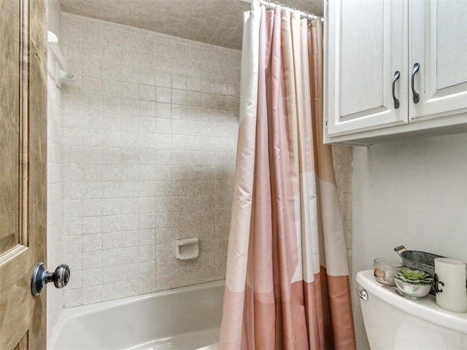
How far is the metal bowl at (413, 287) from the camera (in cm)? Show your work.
Opposite edges: (394, 282), (430, 289)
True size ≈ 12.1 cm
Apparent size = √((430 - 394)² + (289 - 282)²) = 37 px
Focal length ≈ 260 px
Distance = focal length × true size / apparent size = 260 × 12.1 / 37 = 85.0 cm
